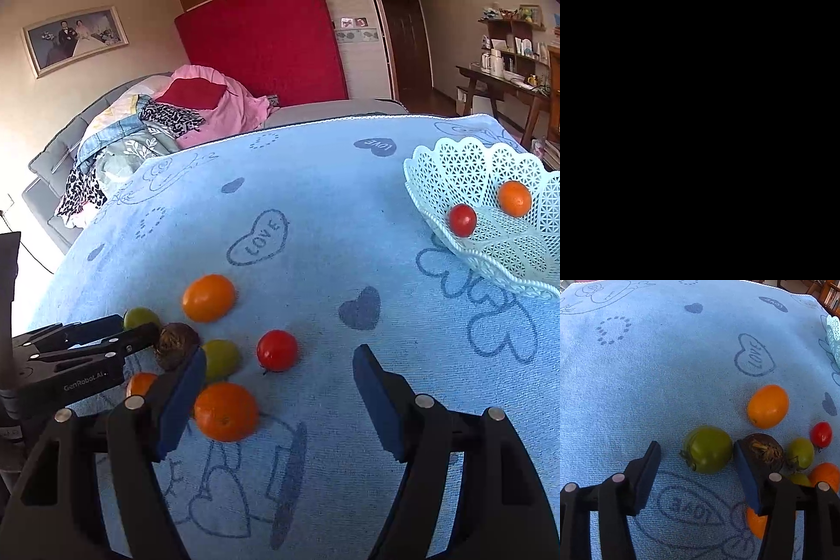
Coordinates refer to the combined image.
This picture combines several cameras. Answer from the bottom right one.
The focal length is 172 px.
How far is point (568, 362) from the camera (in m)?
0.157
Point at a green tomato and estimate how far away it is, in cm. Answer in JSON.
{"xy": [708, 449], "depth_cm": 10.8}
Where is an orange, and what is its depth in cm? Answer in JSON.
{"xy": [827, 475], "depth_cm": 10.2}
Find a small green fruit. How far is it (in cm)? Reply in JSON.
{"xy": [800, 453], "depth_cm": 11.9}
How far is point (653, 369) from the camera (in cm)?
16.8
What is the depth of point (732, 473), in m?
0.126
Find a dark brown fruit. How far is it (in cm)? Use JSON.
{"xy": [766, 450], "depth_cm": 11.6}
